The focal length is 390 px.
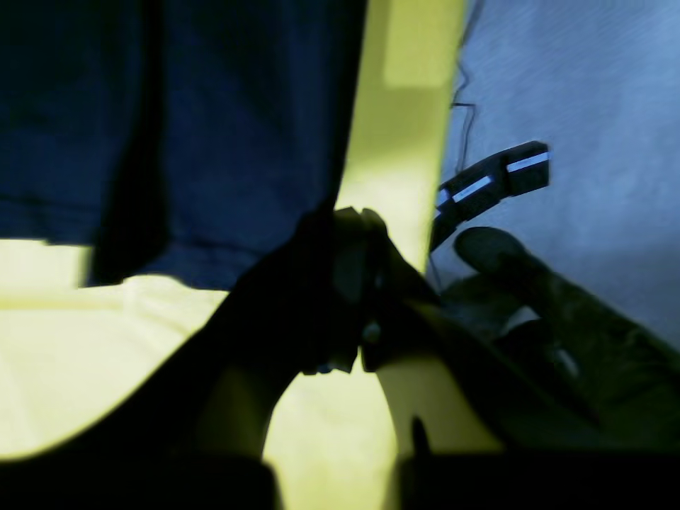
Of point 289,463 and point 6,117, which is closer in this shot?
point 6,117

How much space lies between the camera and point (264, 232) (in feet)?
0.672

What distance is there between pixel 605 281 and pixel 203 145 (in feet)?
3.783

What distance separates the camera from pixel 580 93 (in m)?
0.831

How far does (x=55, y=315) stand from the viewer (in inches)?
9.52

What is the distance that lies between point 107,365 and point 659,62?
1.108 metres

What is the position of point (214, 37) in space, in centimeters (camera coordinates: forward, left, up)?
(17.0, 5.5, 9.6)

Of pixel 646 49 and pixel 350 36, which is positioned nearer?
pixel 350 36

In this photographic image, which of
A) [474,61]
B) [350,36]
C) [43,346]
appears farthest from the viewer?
[474,61]

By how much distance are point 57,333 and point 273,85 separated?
0.214m

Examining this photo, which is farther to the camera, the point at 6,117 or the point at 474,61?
the point at 474,61

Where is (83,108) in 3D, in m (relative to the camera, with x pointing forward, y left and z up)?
(0.181, 0.122, 0.069)

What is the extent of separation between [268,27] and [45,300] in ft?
0.693

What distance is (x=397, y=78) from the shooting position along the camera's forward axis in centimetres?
19.2

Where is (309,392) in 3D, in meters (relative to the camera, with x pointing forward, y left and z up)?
(0.284, 0.022, -0.102)

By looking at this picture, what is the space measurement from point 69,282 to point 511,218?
0.931 meters

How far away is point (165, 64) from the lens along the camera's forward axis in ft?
0.571

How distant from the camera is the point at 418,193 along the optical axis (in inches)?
8.68

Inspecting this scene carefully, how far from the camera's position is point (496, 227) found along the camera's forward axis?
95.8 cm

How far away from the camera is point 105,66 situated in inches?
6.87

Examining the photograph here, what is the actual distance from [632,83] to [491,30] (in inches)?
13.24

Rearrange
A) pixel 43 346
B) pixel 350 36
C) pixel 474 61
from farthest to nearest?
1. pixel 474 61
2. pixel 43 346
3. pixel 350 36

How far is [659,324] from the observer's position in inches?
43.38
